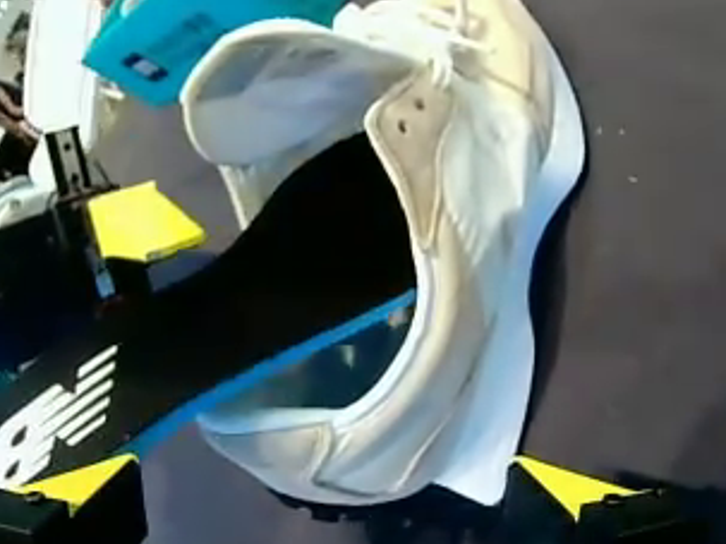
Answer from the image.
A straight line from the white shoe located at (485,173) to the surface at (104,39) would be 0.512 m long.
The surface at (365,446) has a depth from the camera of 0.146 m.
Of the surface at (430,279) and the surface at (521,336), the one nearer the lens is the surface at (430,279).
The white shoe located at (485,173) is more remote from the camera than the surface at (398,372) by 0.032 m.
